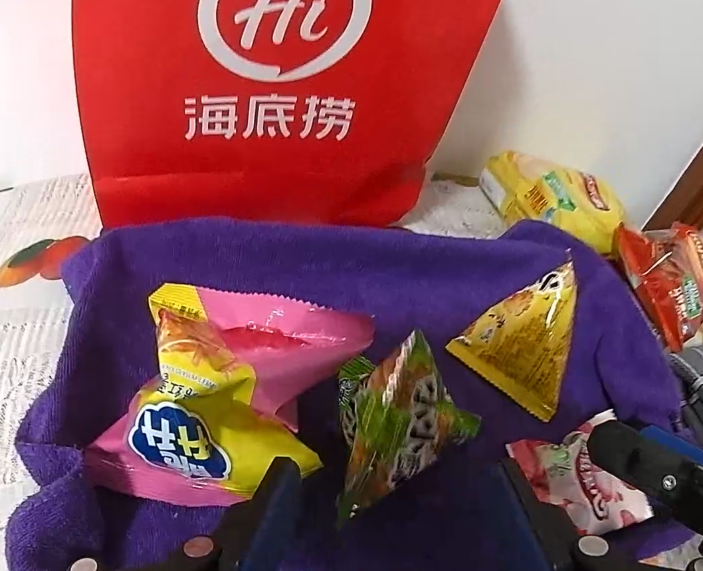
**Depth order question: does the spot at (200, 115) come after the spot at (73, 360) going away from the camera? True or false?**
true

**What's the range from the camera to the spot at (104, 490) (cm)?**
13.2 cm

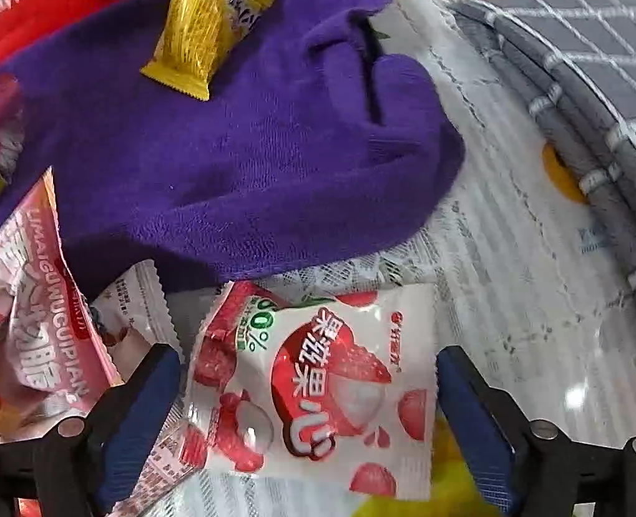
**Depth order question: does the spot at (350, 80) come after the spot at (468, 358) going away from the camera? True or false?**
true

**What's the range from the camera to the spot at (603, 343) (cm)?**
10.5 cm

